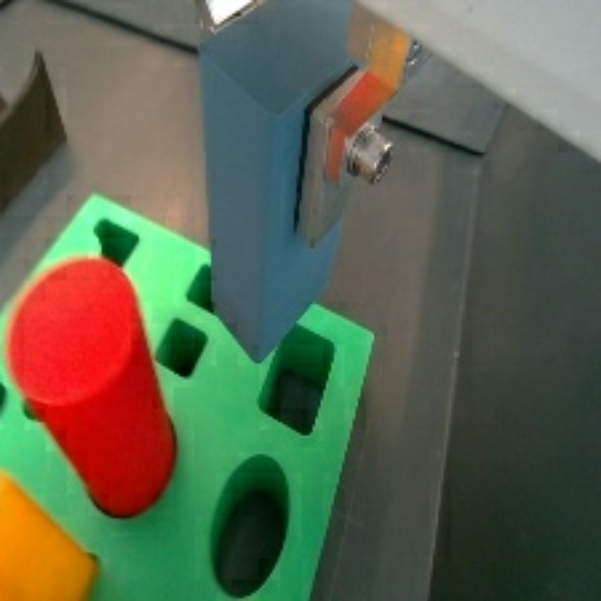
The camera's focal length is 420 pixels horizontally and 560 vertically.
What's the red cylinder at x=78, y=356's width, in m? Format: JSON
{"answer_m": 0.046}
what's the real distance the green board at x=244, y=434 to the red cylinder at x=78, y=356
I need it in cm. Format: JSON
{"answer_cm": 11.8}
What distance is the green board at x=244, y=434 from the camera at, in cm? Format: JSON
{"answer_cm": 24.1}
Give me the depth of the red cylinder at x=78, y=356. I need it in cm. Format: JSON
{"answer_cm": 15.1}
